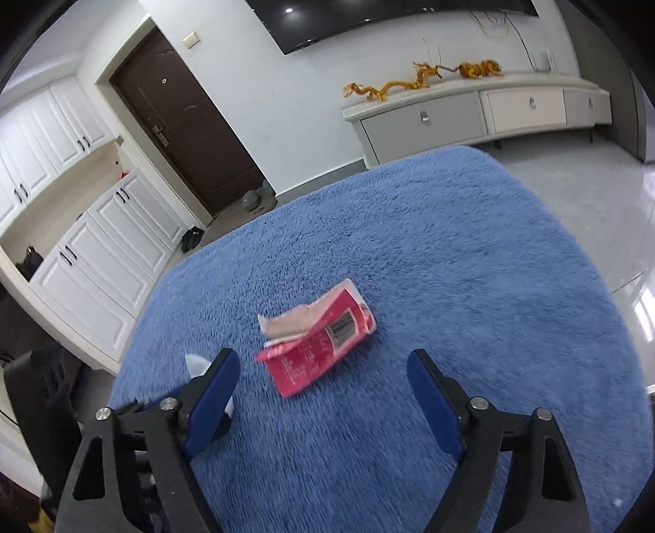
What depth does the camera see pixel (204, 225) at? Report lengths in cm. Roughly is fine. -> 216 cm
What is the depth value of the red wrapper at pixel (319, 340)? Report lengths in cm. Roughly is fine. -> 15 cm
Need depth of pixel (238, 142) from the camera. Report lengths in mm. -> 1744 mm
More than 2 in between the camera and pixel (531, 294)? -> Yes
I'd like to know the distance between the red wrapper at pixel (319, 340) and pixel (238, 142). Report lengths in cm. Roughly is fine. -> 211 cm
